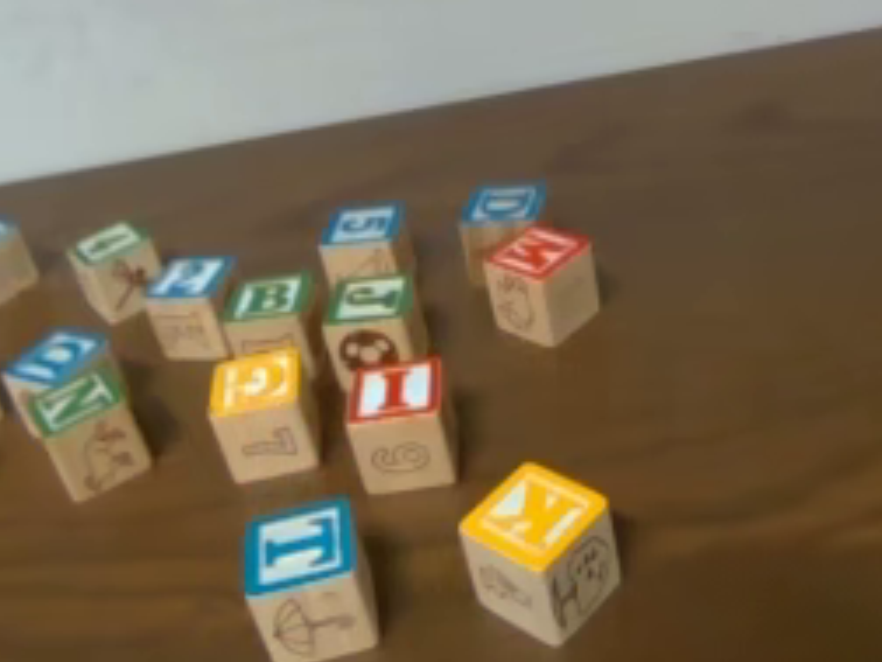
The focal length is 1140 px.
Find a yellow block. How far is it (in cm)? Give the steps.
Position in the image: (544, 509)
Edges: (499, 548), (571, 481)
Apparent span = sqrt((571 - 499)^2 + (548 - 481)^2) = 98 px
Real span: about 2.7 cm
Depth = focal length * real span / apparent span = 1140 * 2.7 / 98 = 31.4 cm
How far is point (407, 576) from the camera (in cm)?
33.4
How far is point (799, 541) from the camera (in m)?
0.32
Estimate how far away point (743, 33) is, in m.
0.60
